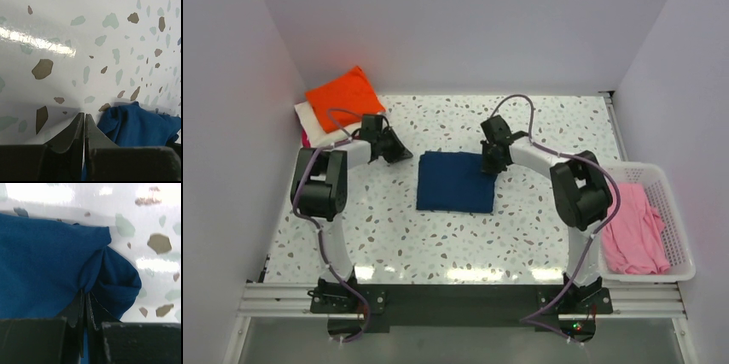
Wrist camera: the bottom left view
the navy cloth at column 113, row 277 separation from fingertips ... 34 mm
